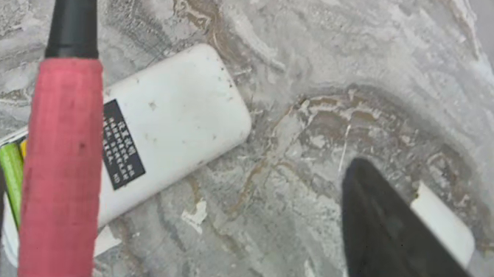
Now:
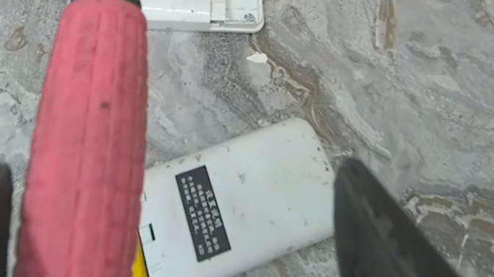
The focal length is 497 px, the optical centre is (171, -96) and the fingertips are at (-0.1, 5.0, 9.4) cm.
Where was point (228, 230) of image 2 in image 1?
[142, 155]
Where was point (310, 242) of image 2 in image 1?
[219, 154]
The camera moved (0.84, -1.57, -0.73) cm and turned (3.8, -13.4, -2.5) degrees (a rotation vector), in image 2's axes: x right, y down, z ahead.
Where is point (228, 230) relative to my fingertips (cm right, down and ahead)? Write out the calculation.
Match in image 1: (142, 155)
Lens distortion: small, but non-square pixels can throw off triangulation
Depth ≈ 24.4 cm
Right of the camera ≈ 2.9 cm
Down from the camera ≈ 15.0 cm
Offset = (right, down, depth) − fingertips = (2.9, 15.0, 24.4) − (-0.1, 5.0, 9.4) = (3.0, 10.0, 15.0) cm
Between the fingers? no
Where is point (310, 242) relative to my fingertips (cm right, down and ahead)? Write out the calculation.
Match in image 1: (219, 154)
Lens distortion: small, but non-square pixels can throw off triangulation
Depth ≈ 24.5 cm
Right of the camera ≈ 7.0 cm
Down from the camera ≈ 15.7 cm
Offset = (right, down, depth) − fingertips = (7.0, 15.7, 24.5) − (-0.1, 5.0, 9.4) = (7.1, 10.7, 15.1) cm
Between the fingers? no
